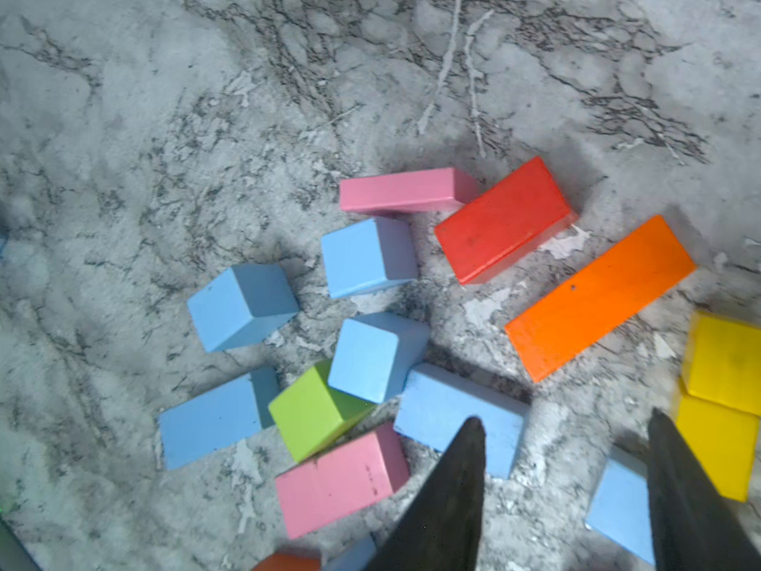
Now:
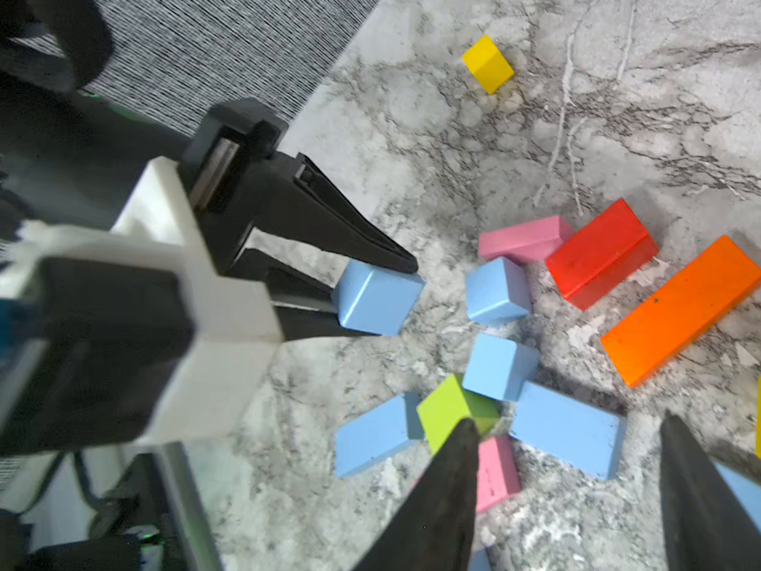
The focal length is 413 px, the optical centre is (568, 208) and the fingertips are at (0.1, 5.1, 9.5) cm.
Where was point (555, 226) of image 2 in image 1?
[448, 182]
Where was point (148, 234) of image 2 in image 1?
out of view
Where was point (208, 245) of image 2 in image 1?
out of view
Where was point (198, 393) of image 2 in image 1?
out of view
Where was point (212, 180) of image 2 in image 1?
out of view
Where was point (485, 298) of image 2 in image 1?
[352, 273]
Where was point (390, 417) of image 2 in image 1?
[238, 400]
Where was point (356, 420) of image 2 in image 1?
[190, 399]
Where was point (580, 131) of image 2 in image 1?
[483, 32]
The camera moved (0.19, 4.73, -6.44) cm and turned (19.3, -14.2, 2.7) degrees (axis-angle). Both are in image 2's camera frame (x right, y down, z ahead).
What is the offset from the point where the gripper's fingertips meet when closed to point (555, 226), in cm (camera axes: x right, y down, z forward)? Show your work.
Same point in image 1: (448, 182)
Lens distortion: small
With the camera's turn undone = (448, 182) rotated by (-19.3, 14.2, -2.7) degrees = (554, 326)
Disparity in y = 326 - 226 = 100 px
Pixels from centre = 326 - 208 = 118 px
Depth = (focal length × move down - pixels from centre × move ahead) / disparity = (413 × 4.73 - 118 × (-6.44)) / 100 = (1953.49 - (-759.92)) / 100 = 2713.41 / 100 = 27.1 cm
Right of the camera = (x - centre x) × depth / focal length = (555 - 568) × 27.1 / 413 = -0.9 cm
Down from the camera = (y - centre y) × depth / focal length = (226 - 208) × 27.1 / 413 = 1.2 cm
From the fingertips = (right, down, depth) - fingertips = (-0.9, 1.2, 27.1) - (0.1, 5.1, 9.5) = (-1.0, -3.9, 17.6) cm
Between the fingers? no
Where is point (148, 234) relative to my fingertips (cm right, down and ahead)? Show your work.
Same point in image 1: out of view, so can't triangulate
Estimated depth ≈ 12.5 cm
Right of the camera = (x - centre x) × depth / focal length = (148 - 568) × 12.5 / 413 = -12.7 cm
Down from the camera = (y - centre y) × depth / focal length = (234 - 208) × 12.5 / 413 = 0.8 cm
From the fingertips = (right, down, depth) - fingertips = (-12.7, 0.8, 12.5) - (0.1, 5.1, 9.5) = (-12.8, -4.3, 3.0) cm
Between the fingers? no
